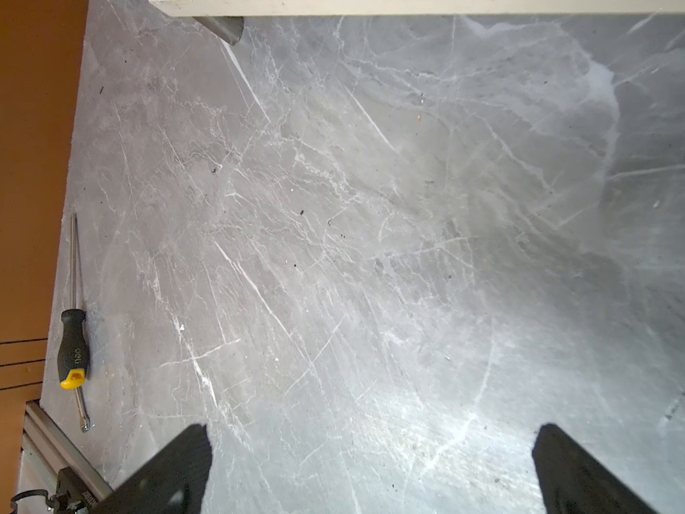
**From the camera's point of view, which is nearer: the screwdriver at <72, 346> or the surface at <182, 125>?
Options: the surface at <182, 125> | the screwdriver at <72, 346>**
the surface at <182, 125>

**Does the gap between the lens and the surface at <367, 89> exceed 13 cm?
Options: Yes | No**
Yes

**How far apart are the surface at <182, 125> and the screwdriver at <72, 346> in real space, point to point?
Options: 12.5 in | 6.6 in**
12.5 in

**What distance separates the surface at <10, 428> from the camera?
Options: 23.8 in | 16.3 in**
23.8 in

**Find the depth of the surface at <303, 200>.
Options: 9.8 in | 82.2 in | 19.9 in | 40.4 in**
9.8 in

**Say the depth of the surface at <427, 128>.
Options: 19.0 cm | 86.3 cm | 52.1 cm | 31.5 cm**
19.0 cm

